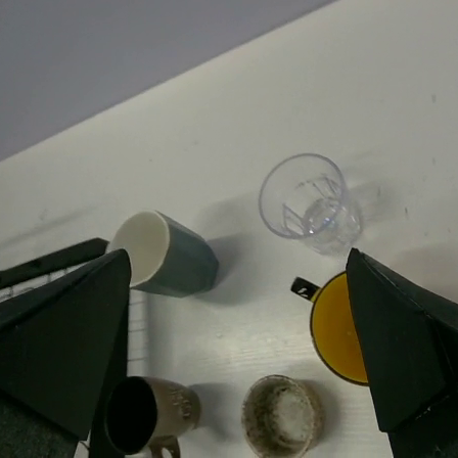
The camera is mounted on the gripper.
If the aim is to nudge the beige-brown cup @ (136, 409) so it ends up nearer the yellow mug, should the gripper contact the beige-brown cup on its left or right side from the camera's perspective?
Left
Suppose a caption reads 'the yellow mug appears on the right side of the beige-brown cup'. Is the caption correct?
Yes
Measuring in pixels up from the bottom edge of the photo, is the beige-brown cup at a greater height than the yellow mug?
No
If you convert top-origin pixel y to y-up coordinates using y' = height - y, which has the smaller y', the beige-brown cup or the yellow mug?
The beige-brown cup
